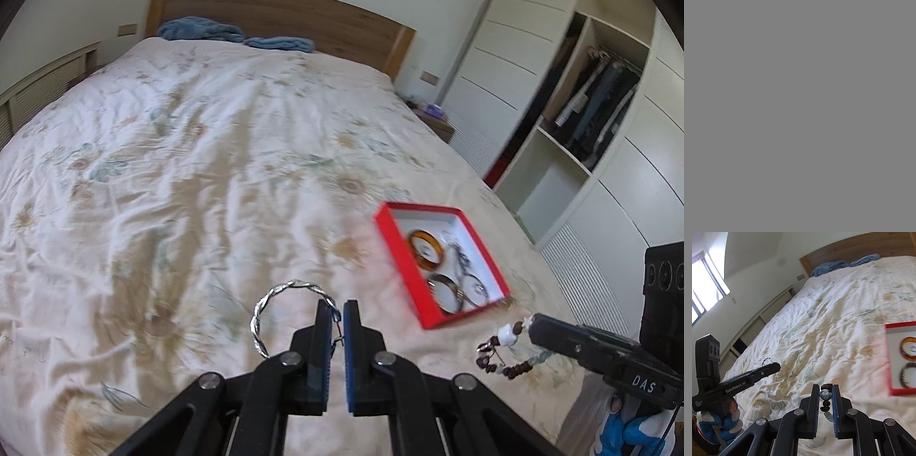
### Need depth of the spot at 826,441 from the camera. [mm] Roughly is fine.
197 mm

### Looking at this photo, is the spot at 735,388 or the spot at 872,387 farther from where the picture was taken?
The spot at 872,387

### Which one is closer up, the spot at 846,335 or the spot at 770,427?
The spot at 770,427

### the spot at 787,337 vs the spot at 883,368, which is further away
The spot at 787,337

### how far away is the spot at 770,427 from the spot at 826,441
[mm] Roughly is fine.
209 mm

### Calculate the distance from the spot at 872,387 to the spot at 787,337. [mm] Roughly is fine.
483 mm

